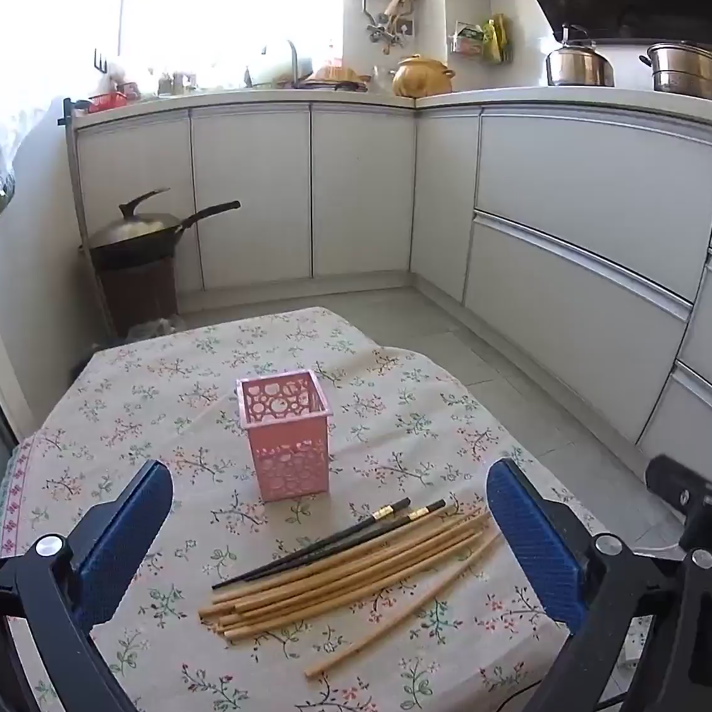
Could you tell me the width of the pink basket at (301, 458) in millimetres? 68
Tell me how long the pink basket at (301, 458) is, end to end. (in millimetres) 121
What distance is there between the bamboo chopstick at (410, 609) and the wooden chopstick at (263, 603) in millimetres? 116
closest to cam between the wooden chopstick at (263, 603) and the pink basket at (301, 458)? wooden chopstick
